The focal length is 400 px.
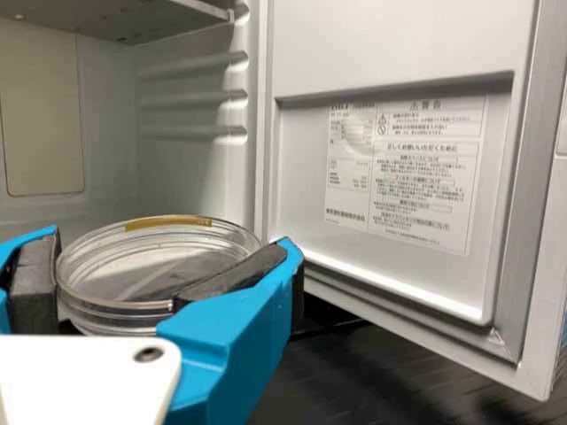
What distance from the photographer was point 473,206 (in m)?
0.300

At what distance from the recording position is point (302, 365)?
38.4 cm

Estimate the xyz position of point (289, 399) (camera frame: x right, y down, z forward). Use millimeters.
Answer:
(7, 157, 330)

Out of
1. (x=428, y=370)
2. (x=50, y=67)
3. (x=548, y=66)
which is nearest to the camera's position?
(x=548, y=66)

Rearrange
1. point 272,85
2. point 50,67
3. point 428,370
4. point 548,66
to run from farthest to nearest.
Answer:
point 50,67 → point 272,85 → point 428,370 → point 548,66

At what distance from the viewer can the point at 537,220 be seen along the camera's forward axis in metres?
0.261

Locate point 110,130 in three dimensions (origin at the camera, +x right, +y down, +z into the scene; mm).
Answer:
(-279, -129, 657)

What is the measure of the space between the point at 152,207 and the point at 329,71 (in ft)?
1.361

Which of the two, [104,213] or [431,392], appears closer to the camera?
[431,392]

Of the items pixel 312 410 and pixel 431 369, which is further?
pixel 431 369

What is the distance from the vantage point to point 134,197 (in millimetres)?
700

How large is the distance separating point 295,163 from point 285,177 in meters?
0.026

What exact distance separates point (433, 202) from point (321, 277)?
168mm

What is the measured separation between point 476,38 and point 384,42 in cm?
8.2

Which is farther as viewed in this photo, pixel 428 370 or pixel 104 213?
pixel 104 213

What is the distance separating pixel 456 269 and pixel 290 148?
239mm

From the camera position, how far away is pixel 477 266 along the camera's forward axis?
0.985ft

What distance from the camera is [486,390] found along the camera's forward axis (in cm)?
35.0

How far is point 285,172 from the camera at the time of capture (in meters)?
0.489

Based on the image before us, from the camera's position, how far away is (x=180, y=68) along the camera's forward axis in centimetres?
59.2

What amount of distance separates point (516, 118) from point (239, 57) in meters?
0.341

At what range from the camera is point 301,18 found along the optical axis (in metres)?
0.430

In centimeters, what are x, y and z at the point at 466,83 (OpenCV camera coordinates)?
(13.8, -9.4, 29.8)
